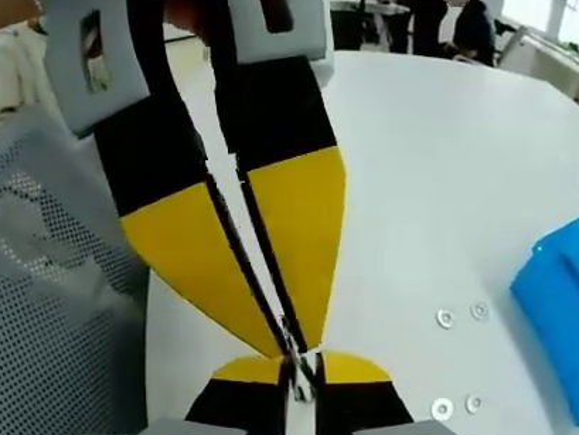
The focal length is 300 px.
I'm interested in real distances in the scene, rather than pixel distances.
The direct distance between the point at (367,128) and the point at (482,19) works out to 165.5 centimeters.
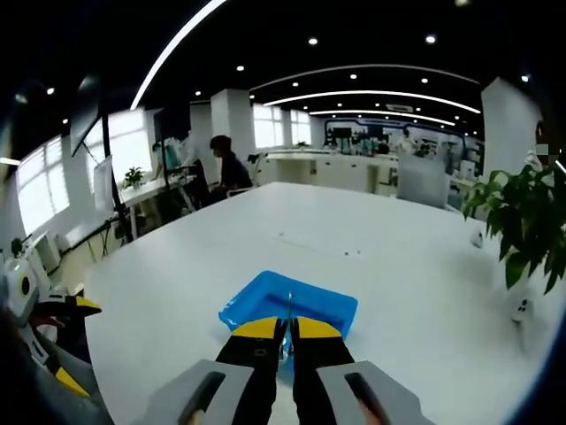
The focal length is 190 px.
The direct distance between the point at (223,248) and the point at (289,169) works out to 314.6 centimeters.
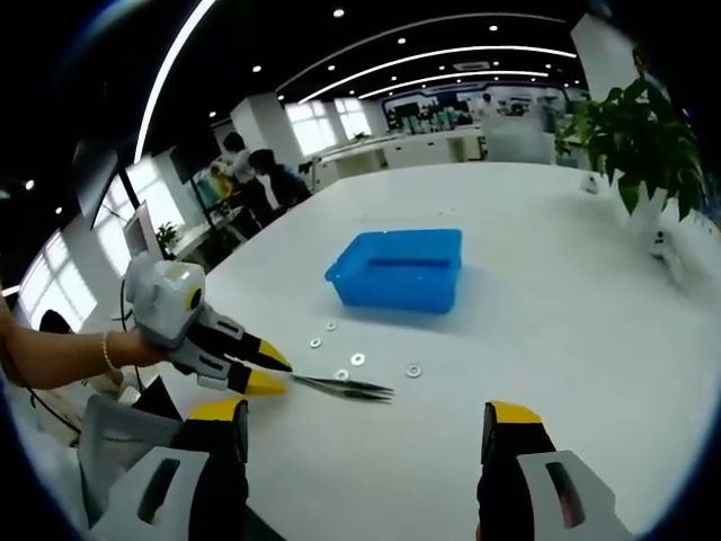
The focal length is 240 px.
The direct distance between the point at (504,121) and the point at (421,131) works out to 419.3 centimeters.
